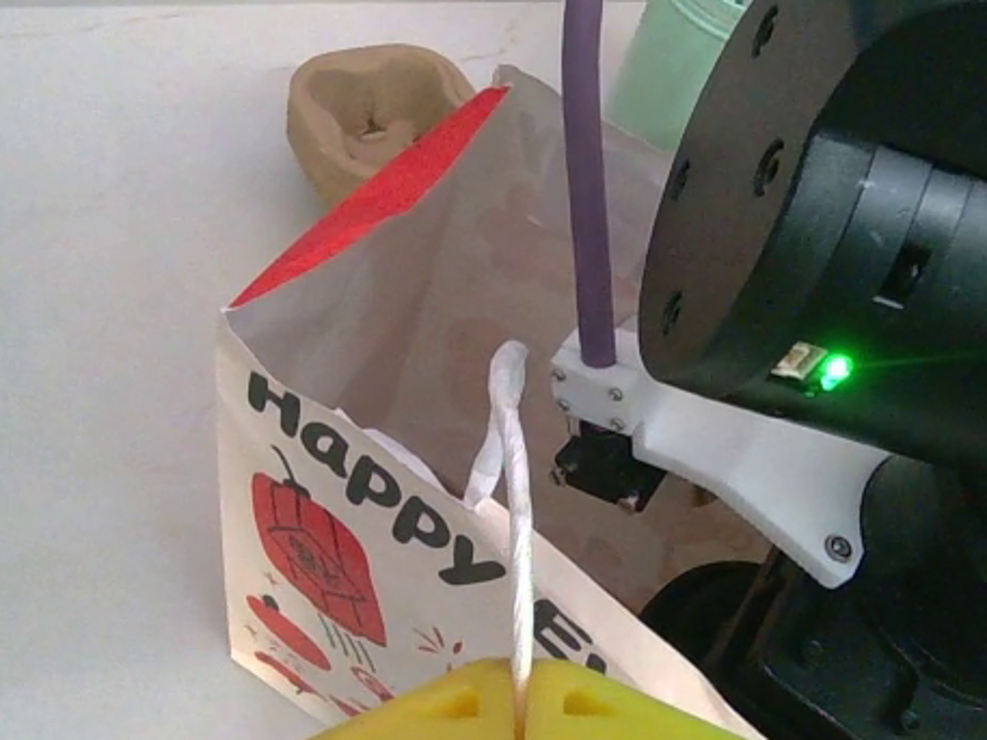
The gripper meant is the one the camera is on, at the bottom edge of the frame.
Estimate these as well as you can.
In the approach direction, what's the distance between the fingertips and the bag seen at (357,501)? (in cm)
roughly 8.1 centimetres
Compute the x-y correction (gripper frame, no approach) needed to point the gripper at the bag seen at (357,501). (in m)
left: 0.034 metres, down: 0.026 metres
